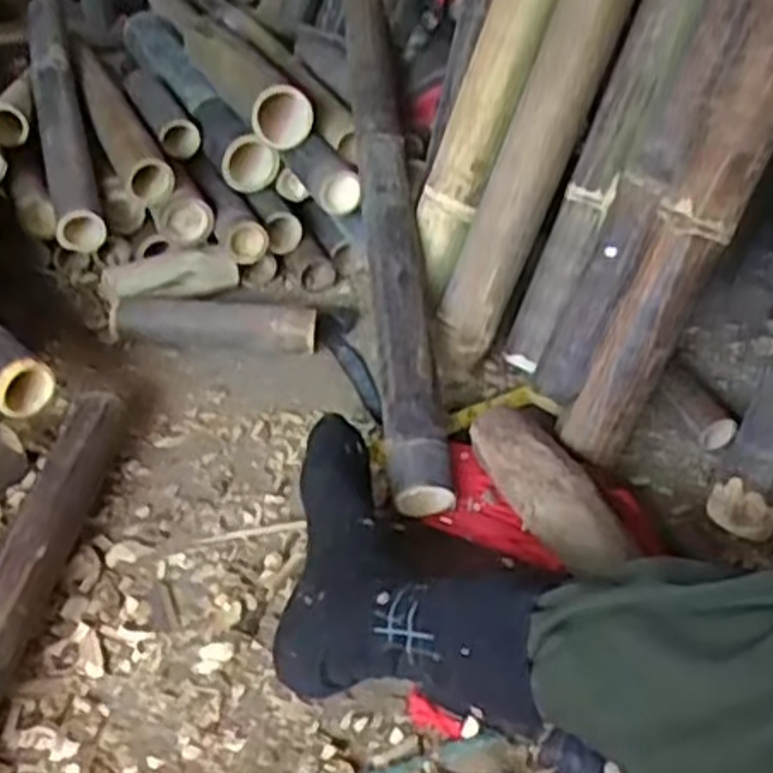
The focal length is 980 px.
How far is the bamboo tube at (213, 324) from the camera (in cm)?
110.3
